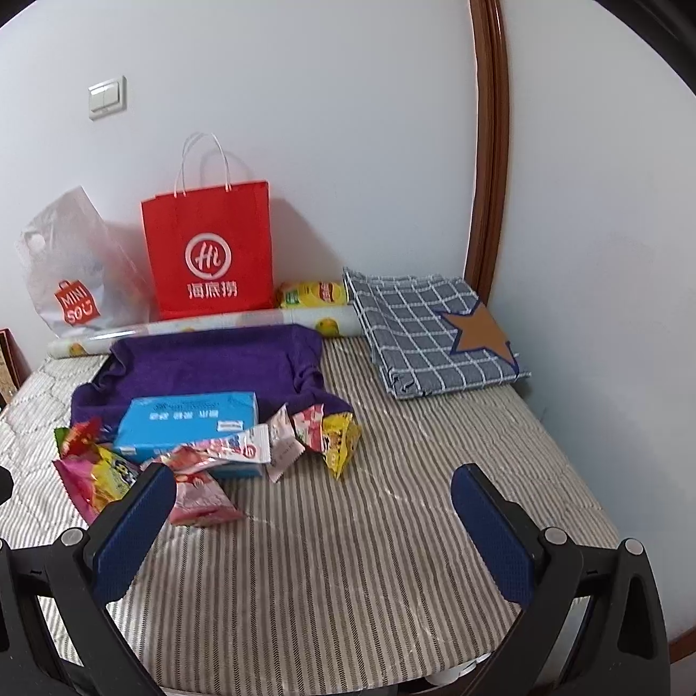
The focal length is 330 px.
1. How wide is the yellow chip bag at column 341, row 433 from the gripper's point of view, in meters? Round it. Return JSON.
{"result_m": 0.03}
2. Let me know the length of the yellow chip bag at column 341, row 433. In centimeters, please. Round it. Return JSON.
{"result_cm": 6}
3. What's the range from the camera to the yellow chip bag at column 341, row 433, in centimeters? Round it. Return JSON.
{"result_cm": 33}
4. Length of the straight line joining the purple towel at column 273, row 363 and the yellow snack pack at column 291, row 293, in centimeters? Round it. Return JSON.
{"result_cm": 19}
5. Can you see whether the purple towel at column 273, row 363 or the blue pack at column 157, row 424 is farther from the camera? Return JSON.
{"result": "purple towel"}
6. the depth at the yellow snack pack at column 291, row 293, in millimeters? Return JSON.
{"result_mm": 640}
